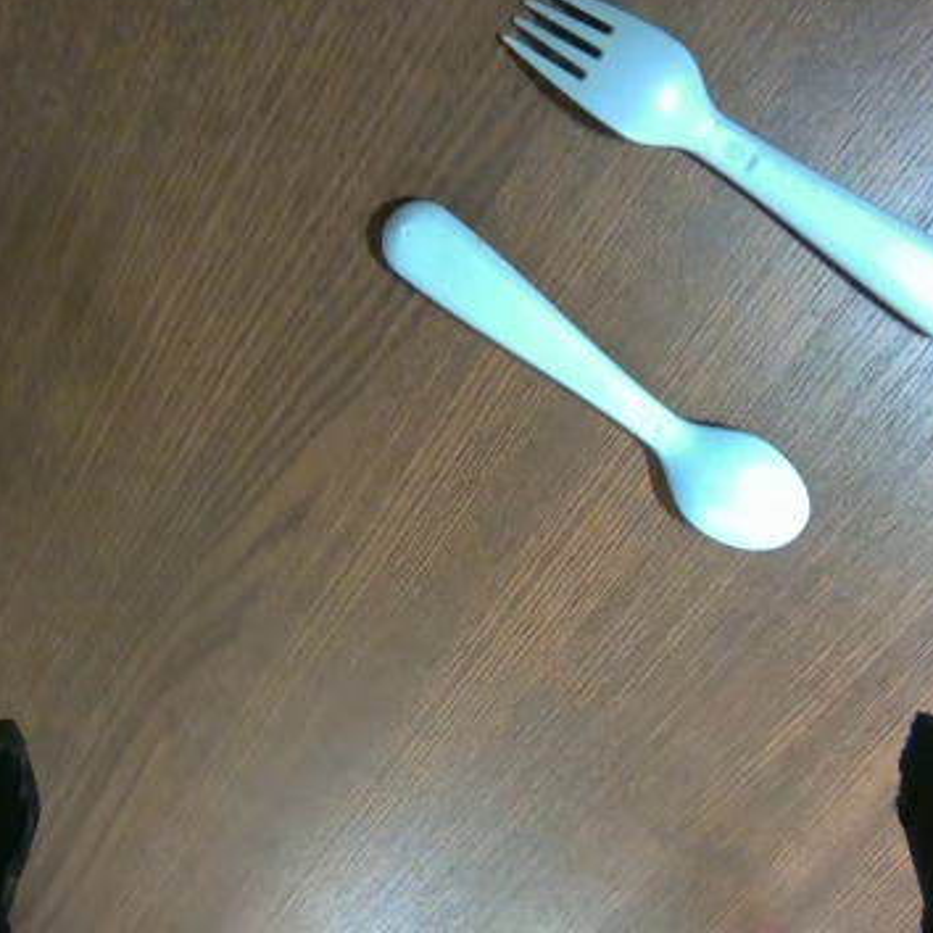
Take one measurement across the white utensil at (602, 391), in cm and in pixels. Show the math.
Physical size: about 15.5 cm
Edges: (384, 233), (796, 532)
Size in the image = sqrt((796 - 384)^2 + (532 - 233)^2) = 509 px
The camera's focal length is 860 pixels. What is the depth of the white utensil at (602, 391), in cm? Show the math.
Depth = focal length * physical size / size in the image = 860 * 15.5 / 509 = 26.2 cm
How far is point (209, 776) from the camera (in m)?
0.309
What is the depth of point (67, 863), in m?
0.324
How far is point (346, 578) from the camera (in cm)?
28.1
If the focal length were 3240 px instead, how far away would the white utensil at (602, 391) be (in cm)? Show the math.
Depth = focal length * physical size / size in the image = 3240 * 15.5 / 509 = 98.7 cm
